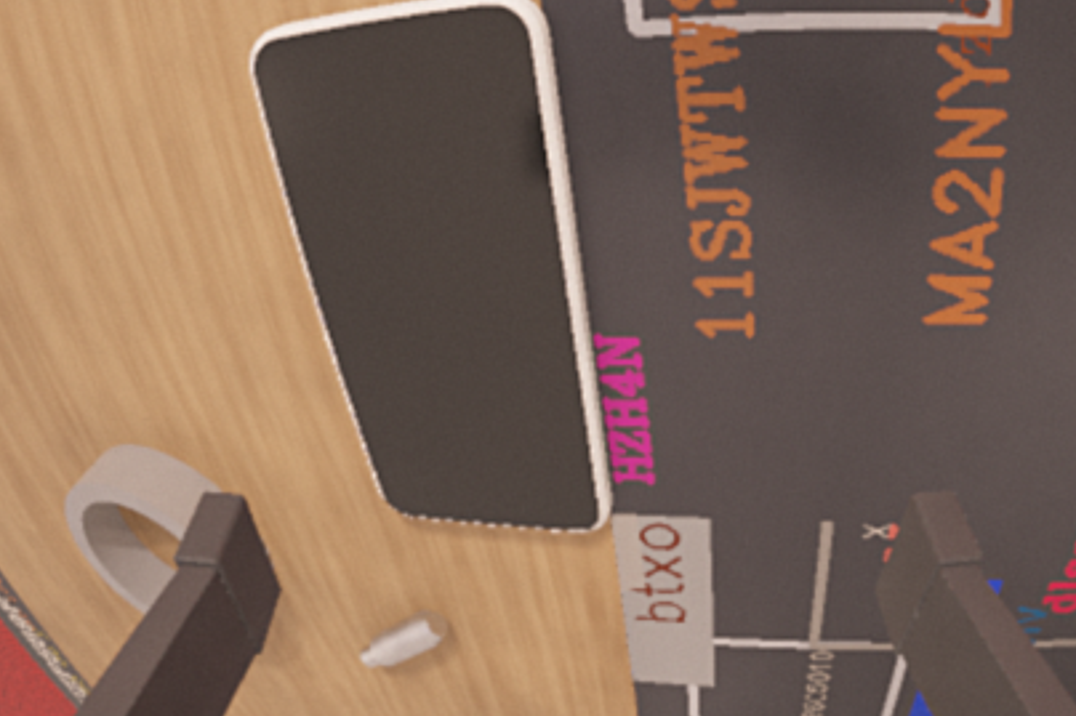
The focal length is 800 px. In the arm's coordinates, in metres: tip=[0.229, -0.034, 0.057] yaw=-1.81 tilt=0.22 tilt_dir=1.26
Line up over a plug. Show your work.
Plug: at (406, 640)
Going straight down, the gripper lands at: (657, 277)
Error right in the picture: about -0.085 m
Error up in the picture: about -0.158 m
Picture right, in the arm's axes = (cos(yaw), sin(yaw)) = (cos(-1.81), sin(-1.81)) = (-0.237, -0.972)
Picture up, in the arm's axes = (-sin(yaw), cos(yaw)) = (0.972, -0.237)
Move = error right * picture right + error up * picture up = -0.085 * (-0.237, -0.972) + (-0.158) * (0.972, -0.237) = (-0.133, 0.120) m
Goal = tip + move = (0.229, -0.034) + (-0.133, 0.120) = (0.096, 0.086) m
Distance to move = sqrt((-0.133)^2 + 0.120^2) = 0.179 m
Lined up before moving (within 0.02 m)? 0.179 >= 0.02, so no
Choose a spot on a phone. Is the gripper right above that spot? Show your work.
Phone: at (443, 254)
Going straight down, the gripper lands at: (657, 277)
Error right in the picture: about -0.053 m
Error up in the picture: about 0.006 m
Picture right, in the arm's axes = (cos(yaw), sin(yaw)) = (cos(-1.81), sin(-1.81)) = (-0.237, -0.972)
Picture up, in the arm's axes = (-sin(yaw), cos(yaw)) = (0.972, -0.237)
Move = error right * picture right + error up * picture up = -0.053 * (-0.237, -0.972) + 0.006 * (0.972, -0.237) = (0.018, 0.050) m
Goal = tip + move = (0.229, -0.034) + (0.018, 0.050) = (0.247, 0.016) m
Distance to move = sqrt(0.018^2 + 0.050^2) = 0.053 m
Lined up (within 0.02 m)? 0.053 >= 0.02, so no
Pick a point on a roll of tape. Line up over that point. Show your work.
Roll of tape: at (107, 528)
Going straight down, the gripper lands at: (657, 277)
Error right in the picture: about -0.235 m
Error up in the picture: about -0.144 m
Picture right, in the arm's axes = (cos(yaw), sin(yaw)) = (cos(-1.81), sin(-1.81)) = (-0.237, -0.972)
Picture up, in the arm's axes = (-sin(yaw), cos(yaw)) = (0.972, -0.237)
Move = error right * picture right + error up * picture up = -0.235 * (-0.237, -0.972) + (-0.144) * (0.972, -0.237) = (-0.084, 0.263) m
Goal = tip + move = (0.229, -0.034) + (-0.084, 0.263) = (0.145, 0.229) m
Distance to move = sqrt((-0.084)^2 + 0.263^2) = 0.276 m
Lined up before moving (within 0.02 m)? 0.276 >= 0.02, so no
